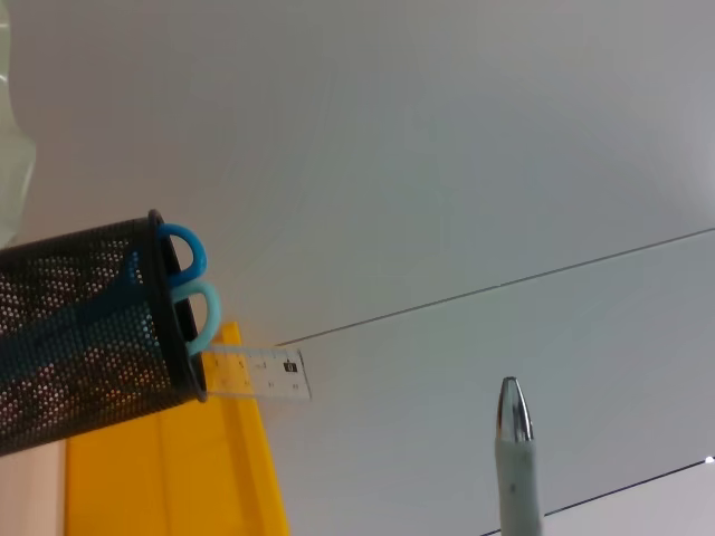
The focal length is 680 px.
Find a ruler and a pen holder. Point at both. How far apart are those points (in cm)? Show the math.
Ruler: at (239, 371), depth ≈ 26.5 cm
Pen holder: at (95, 334), depth ≈ 24.5 cm
Difference across the image ≈ 5.1 cm
Depth difference = 26.5 − 24.5 = 2.0 cm
Straight-line distance = √(difference across the image² + depth difference²) = √(5.1² + 2.0²) = 5.5 cm
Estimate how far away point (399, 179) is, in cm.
45.3
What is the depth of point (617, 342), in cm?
64.3
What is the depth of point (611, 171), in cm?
50.7
